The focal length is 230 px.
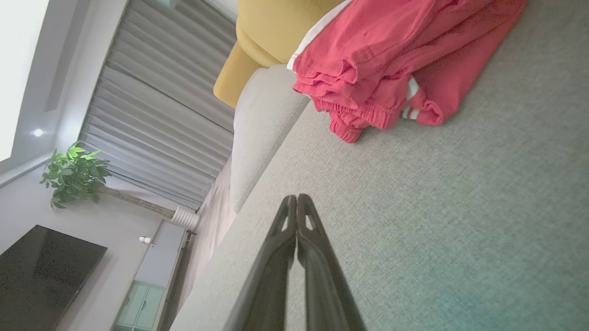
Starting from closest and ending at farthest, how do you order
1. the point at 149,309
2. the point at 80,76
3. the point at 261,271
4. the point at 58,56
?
the point at 261,271 → the point at 149,309 → the point at 58,56 → the point at 80,76

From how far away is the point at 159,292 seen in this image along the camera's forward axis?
2268 millimetres

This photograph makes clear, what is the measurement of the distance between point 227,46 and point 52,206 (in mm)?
3078

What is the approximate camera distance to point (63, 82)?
114.34 inches

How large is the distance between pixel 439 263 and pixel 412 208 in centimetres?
3.8

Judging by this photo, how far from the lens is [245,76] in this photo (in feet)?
8.891

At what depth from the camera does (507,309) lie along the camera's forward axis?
0.100 m

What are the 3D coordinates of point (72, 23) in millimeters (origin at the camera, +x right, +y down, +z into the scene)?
(-2675, -1935, 2537)

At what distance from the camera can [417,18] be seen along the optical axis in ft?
0.461

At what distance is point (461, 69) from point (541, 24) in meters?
0.052

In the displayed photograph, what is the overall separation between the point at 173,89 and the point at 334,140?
12.890ft

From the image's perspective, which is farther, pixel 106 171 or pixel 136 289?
pixel 106 171

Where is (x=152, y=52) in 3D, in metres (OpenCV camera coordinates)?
(-2.031, -1.876, 3.159)

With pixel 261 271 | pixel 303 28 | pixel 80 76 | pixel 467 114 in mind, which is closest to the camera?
pixel 261 271

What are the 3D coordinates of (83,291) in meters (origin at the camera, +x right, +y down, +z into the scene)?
(-2.027, 1.038, 2.084)

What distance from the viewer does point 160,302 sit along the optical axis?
219.4 cm

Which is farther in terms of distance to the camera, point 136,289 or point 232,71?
point 232,71

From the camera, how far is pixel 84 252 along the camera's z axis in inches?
91.23

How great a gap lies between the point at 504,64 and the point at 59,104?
462.0cm

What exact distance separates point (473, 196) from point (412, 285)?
0.207 ft

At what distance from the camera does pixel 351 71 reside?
6.21 inches

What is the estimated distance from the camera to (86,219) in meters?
2.705

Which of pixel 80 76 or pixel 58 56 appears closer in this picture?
pixel 58 56
